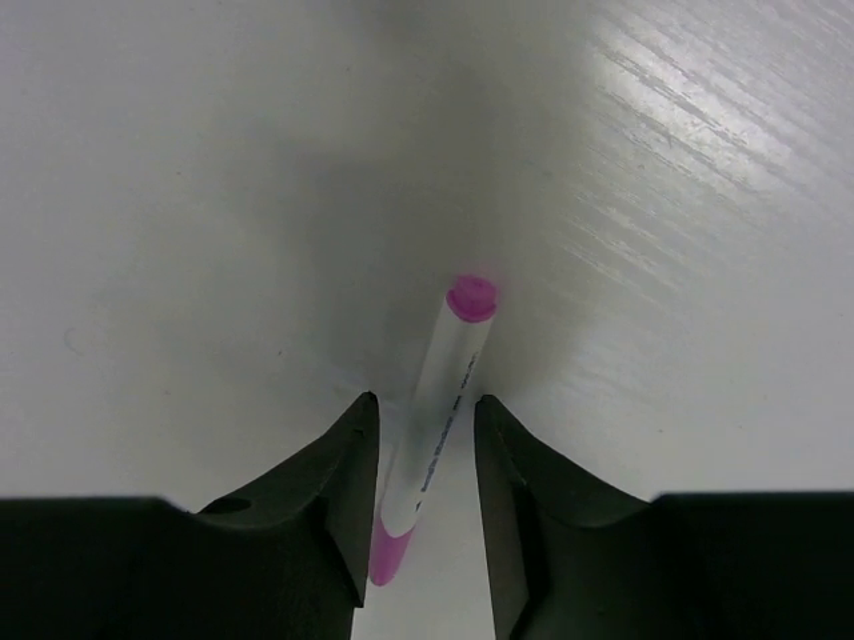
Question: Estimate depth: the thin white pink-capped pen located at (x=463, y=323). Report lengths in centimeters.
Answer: 12.9 centimeters.

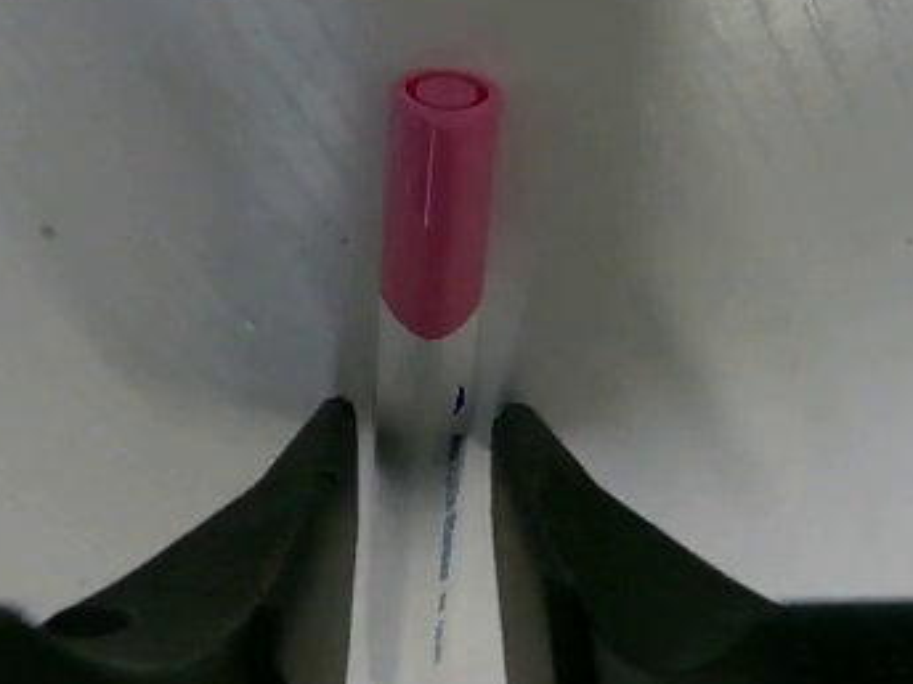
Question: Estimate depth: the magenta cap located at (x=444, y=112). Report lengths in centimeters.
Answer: 11.2 centimeters.

